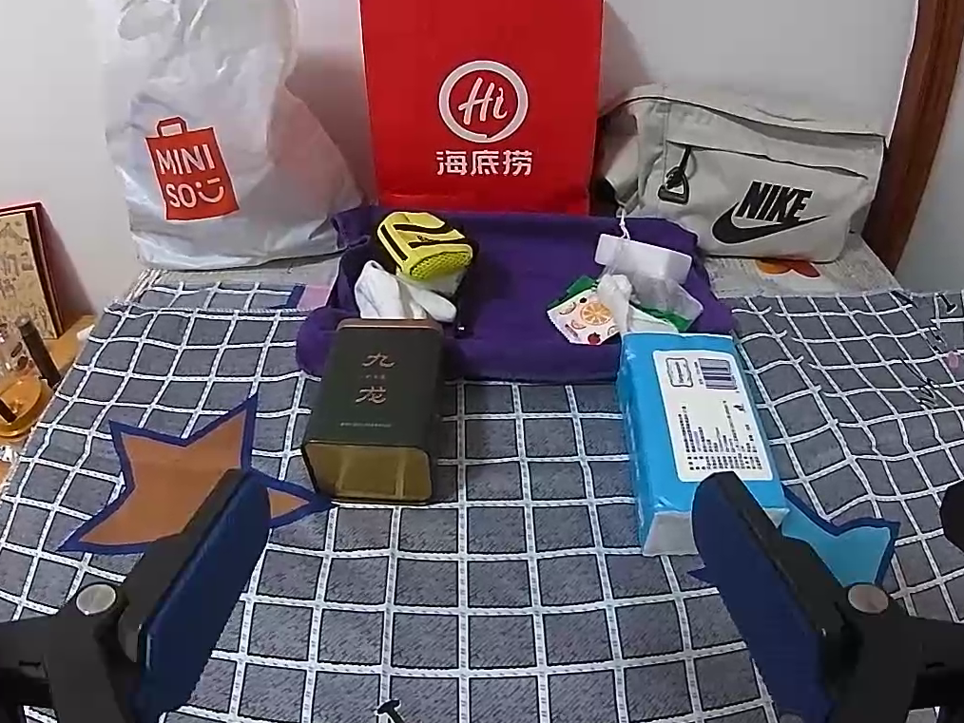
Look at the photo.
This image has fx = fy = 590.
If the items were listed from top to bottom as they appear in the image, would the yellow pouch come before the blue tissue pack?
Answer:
Yes.
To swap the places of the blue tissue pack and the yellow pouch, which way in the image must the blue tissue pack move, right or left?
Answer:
Left.
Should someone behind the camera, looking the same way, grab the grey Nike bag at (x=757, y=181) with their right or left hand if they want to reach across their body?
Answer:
Left.
